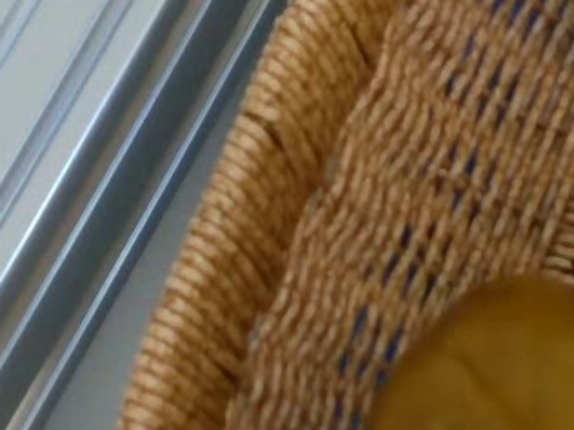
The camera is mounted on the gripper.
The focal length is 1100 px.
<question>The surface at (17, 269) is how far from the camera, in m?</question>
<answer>0.333 metres.</answer>
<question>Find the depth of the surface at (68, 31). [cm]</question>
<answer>That's 35.0 centimetres.</answer>
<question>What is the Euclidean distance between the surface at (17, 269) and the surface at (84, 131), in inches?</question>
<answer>Straight line: 1.8 inches.</answer>
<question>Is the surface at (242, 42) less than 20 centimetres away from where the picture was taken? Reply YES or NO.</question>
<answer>NO</answer>
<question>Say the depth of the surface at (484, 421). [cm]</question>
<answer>17.1 centimetres or so.</answer>
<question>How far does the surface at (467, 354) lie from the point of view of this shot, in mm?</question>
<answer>Roughly 178 millimetres from the viewpoint.</answer>
